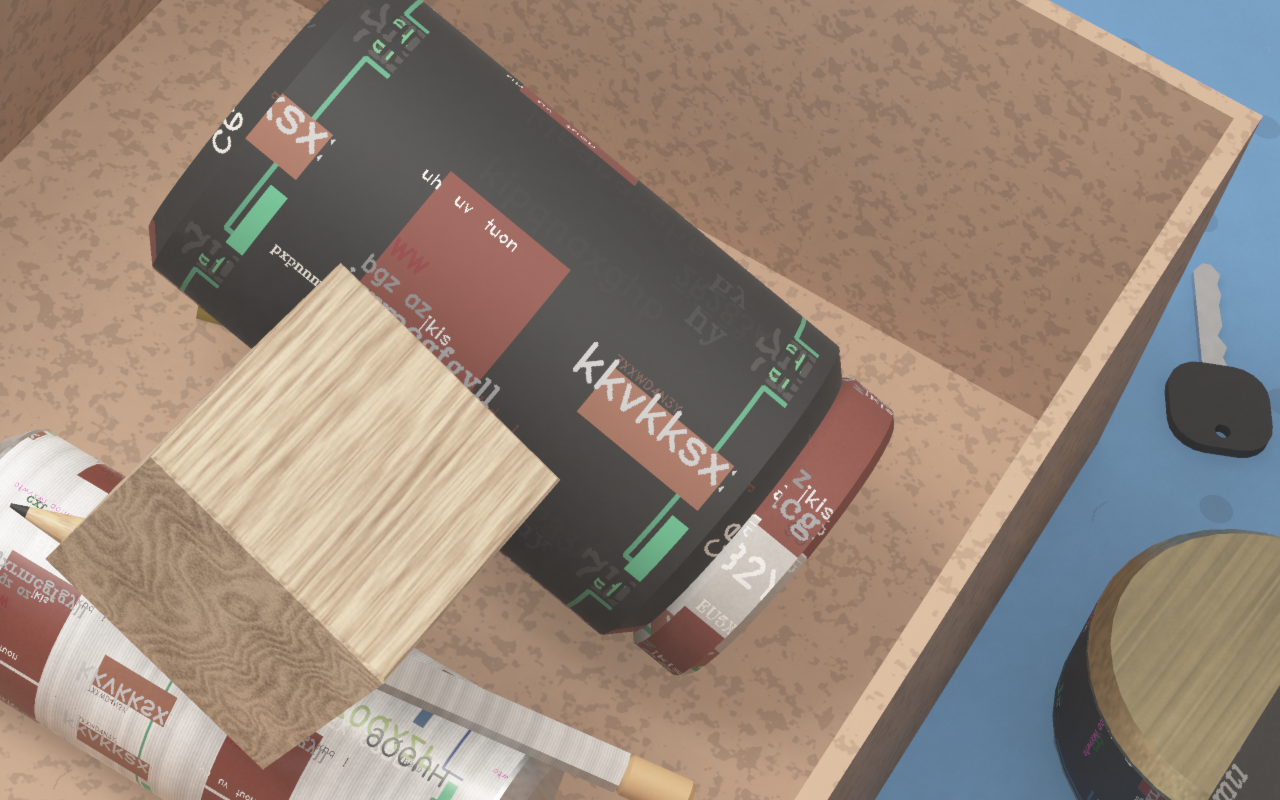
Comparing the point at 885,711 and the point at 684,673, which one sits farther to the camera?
the point at 684,673

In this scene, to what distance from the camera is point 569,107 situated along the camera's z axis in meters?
0.873

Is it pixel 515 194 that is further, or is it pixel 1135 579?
pixel 1135 579

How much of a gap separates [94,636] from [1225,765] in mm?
245

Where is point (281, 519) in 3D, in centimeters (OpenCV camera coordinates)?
(-6.6, 2.2, 65.4)

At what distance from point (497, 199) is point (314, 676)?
0.121m

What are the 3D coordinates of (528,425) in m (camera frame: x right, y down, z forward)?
(-0.023, 0.005, 0.737)

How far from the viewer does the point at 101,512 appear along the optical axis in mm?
670

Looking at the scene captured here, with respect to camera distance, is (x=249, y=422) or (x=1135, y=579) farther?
(x=1135, y=579)

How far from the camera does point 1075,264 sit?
0.823m

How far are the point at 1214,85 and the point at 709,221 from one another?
6.35 inches

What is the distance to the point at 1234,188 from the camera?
0.929m

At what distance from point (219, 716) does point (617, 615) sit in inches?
3.90

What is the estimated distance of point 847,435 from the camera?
0.752 m

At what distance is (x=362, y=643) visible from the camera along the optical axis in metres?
0.653

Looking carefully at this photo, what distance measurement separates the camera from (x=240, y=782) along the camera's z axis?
71.2 cm

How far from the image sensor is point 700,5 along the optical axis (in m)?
0.829

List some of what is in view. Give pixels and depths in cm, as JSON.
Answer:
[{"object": "jar", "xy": [538, 317], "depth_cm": 73.3}]
